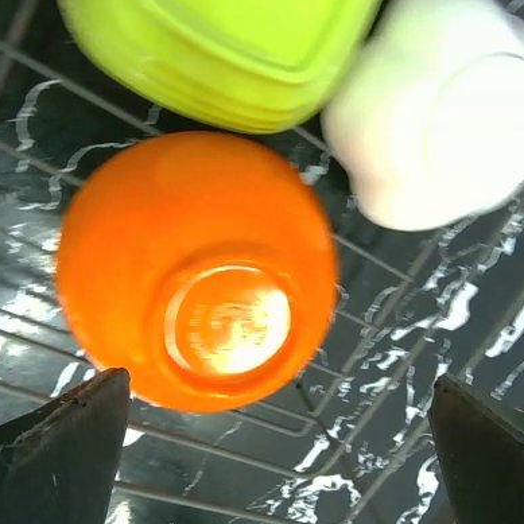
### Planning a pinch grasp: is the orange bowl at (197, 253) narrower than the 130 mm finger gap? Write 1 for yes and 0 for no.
1

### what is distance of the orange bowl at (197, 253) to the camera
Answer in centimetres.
16.9 cm.

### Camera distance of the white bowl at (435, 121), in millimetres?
193 mm.

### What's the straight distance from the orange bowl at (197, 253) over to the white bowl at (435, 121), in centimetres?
10.1 cm.

